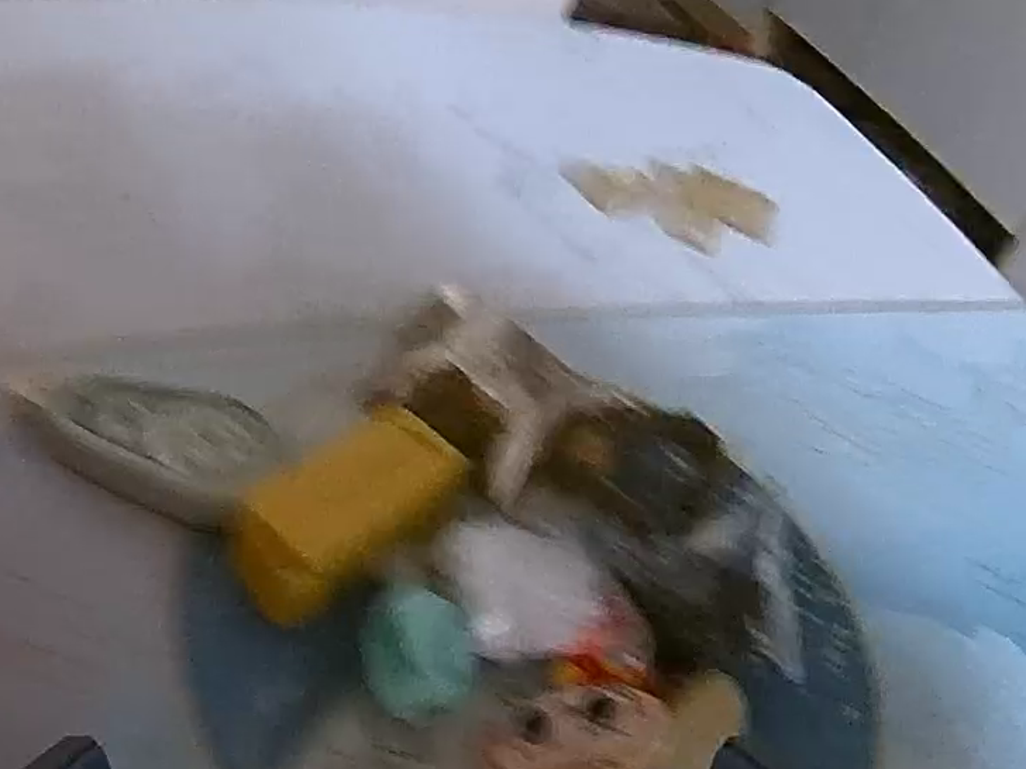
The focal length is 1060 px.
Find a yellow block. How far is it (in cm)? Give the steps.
Location: (379, 485)
Edge pixels: (243, 581), (438, 435)
Apparent span = sqrt((438 - 243)^2 + (581 - 435)^2) = 244 px
Real span: about 7.6 cm
Depth = focal length * real span / apparent span = 1060 * 7.6 / 244 = 33.0 cm
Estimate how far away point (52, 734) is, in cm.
27.2
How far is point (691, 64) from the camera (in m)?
0.668
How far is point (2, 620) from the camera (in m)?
0.290
